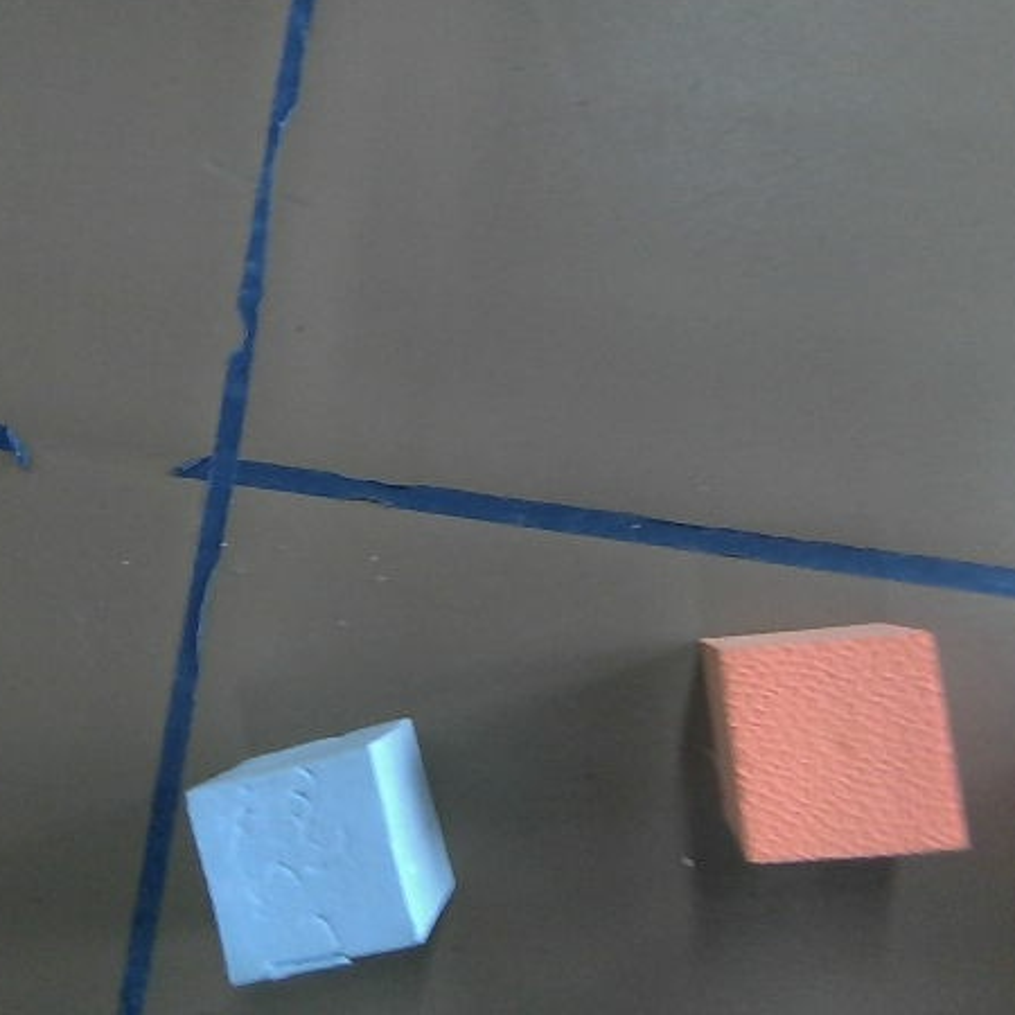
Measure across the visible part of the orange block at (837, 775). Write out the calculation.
Actual size ≈ 6.3 cm
Edges: (823, 630), (846, 856)
Size in the image = √((846 - 823)² + (856 - 630)²) = 227 px
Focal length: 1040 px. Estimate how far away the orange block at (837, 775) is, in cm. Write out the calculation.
Distance from the camera = focal length · actual size / size in the image = 1040 · 6.3 / 227 = 28.9 cm
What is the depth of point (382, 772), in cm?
31.7
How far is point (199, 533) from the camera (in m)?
0.39
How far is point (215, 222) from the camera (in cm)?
40.2
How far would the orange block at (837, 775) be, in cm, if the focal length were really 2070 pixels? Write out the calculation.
Distance from the camera = focal length · actual size / size in the image = 2070 · 6.3 / 227 = 57.4 cm
